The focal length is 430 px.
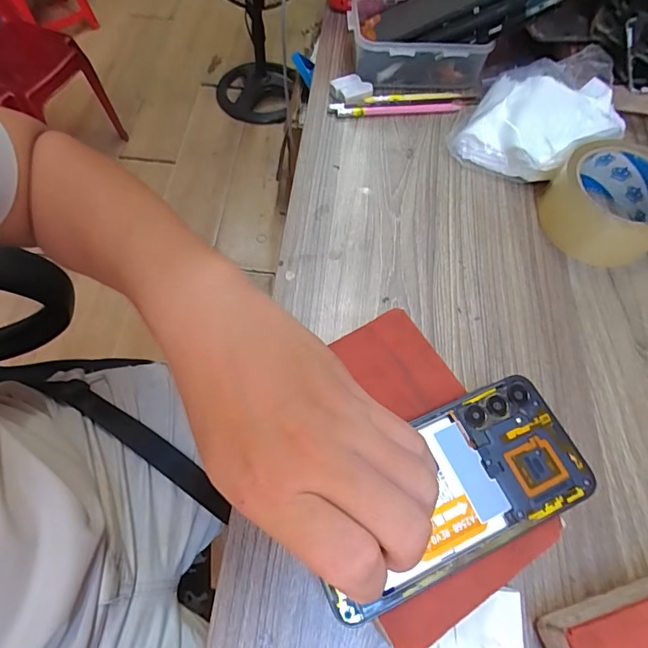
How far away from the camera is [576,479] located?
23.8 cm

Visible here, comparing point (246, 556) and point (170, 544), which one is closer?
point (246, 556)

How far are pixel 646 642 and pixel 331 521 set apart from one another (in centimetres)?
18.2

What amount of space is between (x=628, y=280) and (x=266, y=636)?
1.226 feet

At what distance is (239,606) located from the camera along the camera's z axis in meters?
0.245

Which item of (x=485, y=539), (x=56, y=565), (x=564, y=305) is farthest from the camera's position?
(x=564, y=305)

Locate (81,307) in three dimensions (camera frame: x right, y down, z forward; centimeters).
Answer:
(-60.7, -4.2, 107.3)

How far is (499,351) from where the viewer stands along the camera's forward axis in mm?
326

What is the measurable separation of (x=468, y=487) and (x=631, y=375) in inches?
7.01

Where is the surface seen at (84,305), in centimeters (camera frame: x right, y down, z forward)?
(-59.9, -4.6, 107.3)

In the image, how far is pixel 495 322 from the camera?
0.335 meters

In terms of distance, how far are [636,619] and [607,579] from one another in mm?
44

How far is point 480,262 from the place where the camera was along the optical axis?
0.359 meters

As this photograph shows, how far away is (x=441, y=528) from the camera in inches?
8.81

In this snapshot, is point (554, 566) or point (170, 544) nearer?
point (554, 566)

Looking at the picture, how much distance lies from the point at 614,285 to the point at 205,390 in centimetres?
33.8

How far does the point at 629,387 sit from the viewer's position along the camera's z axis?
12.38 inches

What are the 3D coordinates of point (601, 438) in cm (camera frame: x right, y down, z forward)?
(19.2, 7.9, 29.7)

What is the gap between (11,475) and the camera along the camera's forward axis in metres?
0.293

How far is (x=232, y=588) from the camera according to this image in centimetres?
24.9

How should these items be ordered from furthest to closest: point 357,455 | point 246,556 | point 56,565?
point 56,565, point 246,556, point 357,455

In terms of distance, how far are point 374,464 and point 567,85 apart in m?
0.413
